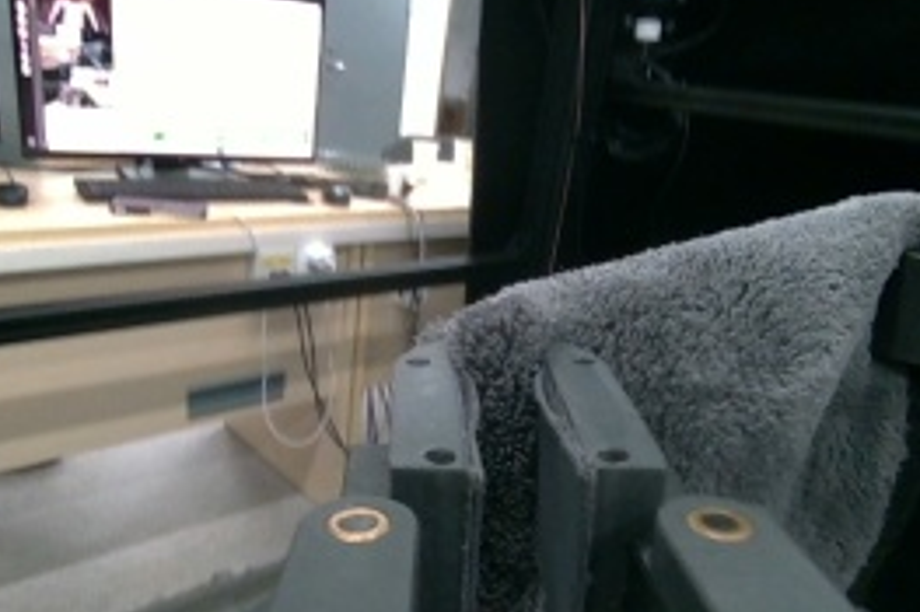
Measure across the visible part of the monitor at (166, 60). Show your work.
Actual size ~ 60.5 cm
Edges: (14, 53), (321, 69)
Size in pixels = sqrt((321 - 14)**2 + (69 - 53)**2) = 307 px
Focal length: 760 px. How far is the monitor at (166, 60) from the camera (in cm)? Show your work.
Depth = focal length * actual size / size in pixels = 760 * 60.5 / 307 = 149.8 cm
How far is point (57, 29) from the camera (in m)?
1.399
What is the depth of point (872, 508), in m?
0.178
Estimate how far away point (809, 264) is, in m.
0.152
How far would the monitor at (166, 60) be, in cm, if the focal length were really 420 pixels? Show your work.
Depth = focal length * actual size / size in pixels = 420 * 60.5 / 307 = 82.8 cm
